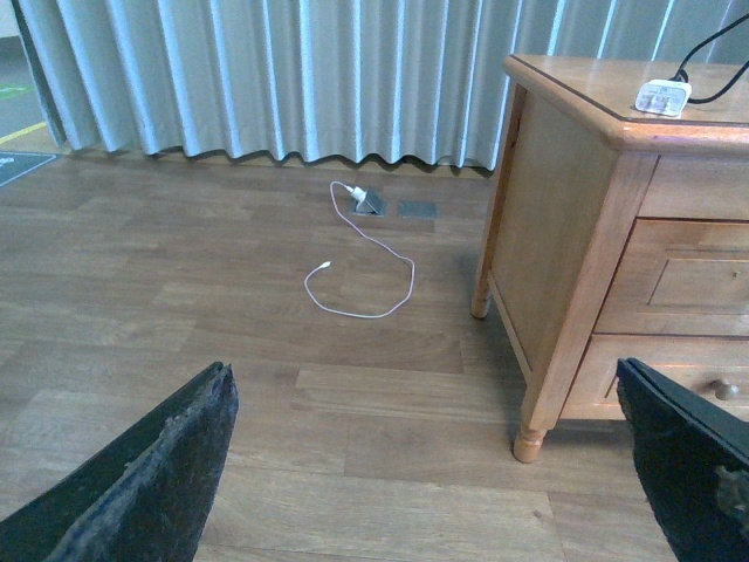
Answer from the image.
With respect to the gripper tips, the lateral displacement of the small white rectangular charger block at x=664, y=98 is 25 cm right.
Seen from the wrist camera, the small white rectangular charger block at x=664, y=98 sits off the gripper axis vertically, at 1 cm up.
